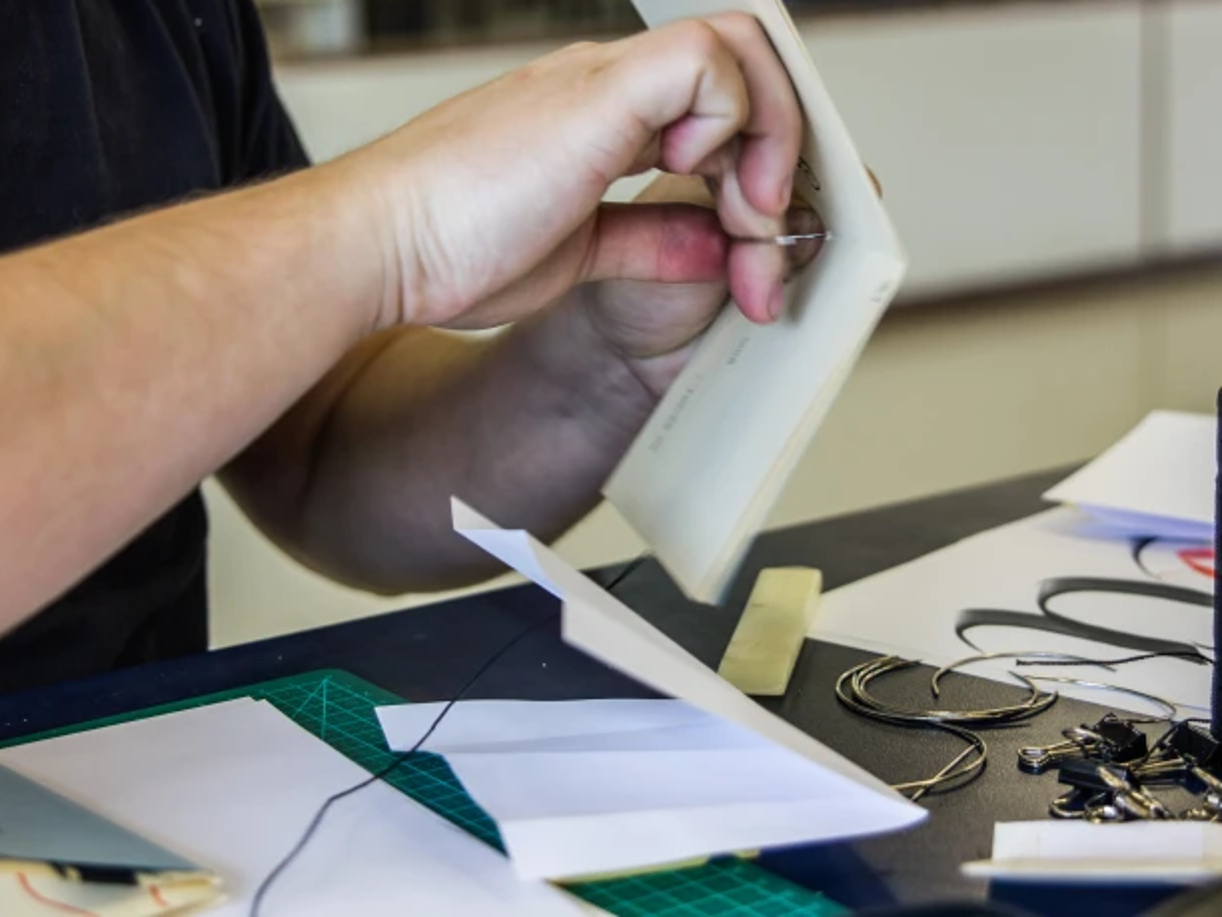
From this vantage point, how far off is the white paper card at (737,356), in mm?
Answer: 917 mm.
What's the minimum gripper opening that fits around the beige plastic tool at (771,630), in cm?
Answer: 2.1 cm.
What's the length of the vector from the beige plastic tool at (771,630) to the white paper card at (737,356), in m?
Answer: 0.093 m.
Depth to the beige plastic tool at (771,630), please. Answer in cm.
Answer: 88.9 cm.
